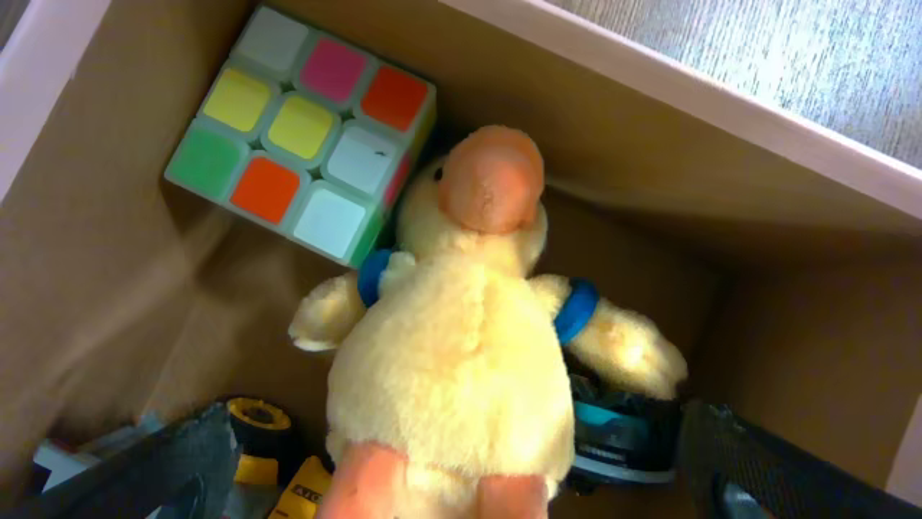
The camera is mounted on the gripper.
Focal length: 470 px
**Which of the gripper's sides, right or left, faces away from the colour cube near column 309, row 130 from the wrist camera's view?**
right

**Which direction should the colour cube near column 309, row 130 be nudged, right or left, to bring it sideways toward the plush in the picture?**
right

